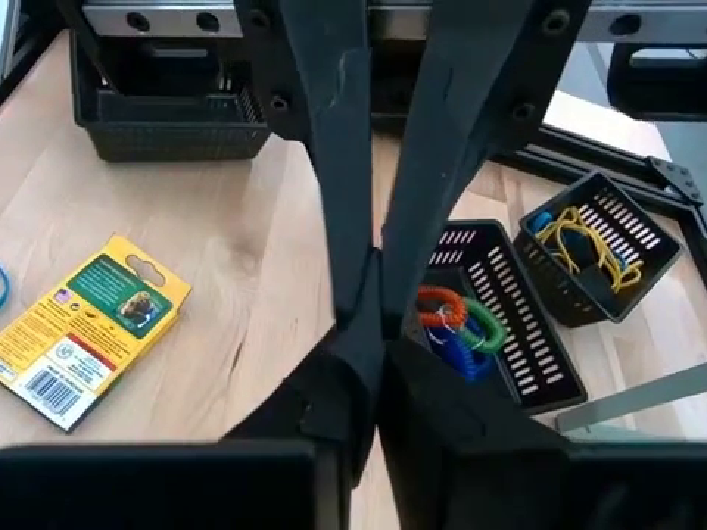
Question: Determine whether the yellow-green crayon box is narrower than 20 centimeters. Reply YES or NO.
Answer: YES.

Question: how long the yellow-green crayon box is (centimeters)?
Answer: 11.4

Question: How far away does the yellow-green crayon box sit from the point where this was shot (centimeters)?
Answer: 29.0

